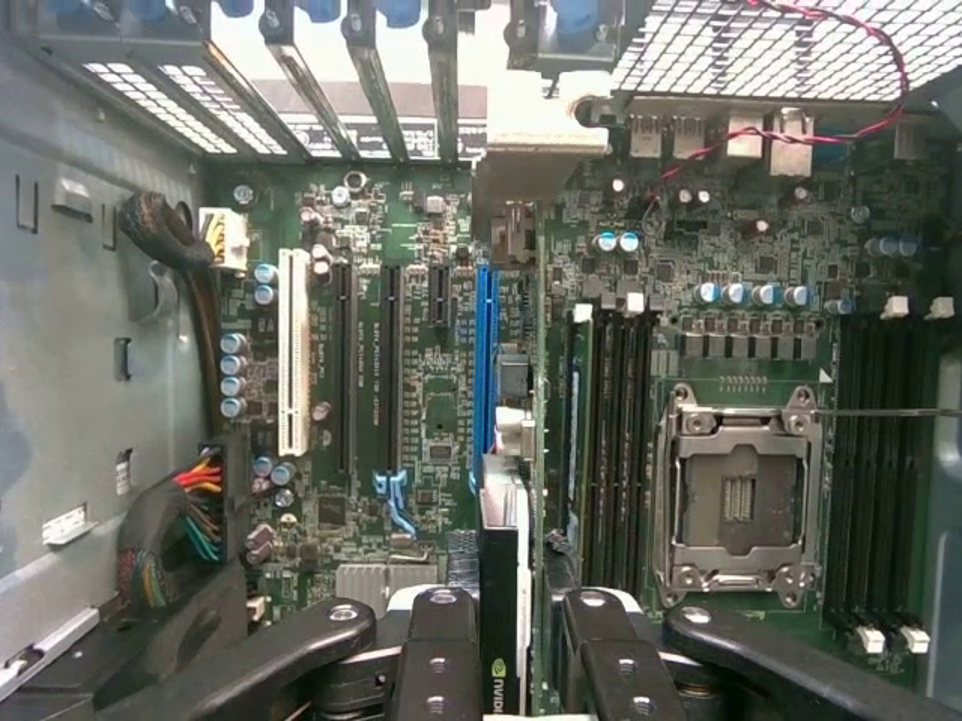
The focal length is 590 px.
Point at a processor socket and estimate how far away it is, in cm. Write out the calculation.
Position in the image: (737, 469)
Endpoints: (735, 591), (739, 408)
Span in the image = sqrt((739 - 735)^2 + (591 - 408)^2) = 183 px
Actual span ≈ 8.4 cm
Depth = focal length * actual span / span in the image = 590 * 8.4 / 183 = 27.1 cm
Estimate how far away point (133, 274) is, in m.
0.20
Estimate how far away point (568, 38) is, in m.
0.15
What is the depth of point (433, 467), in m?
0.26
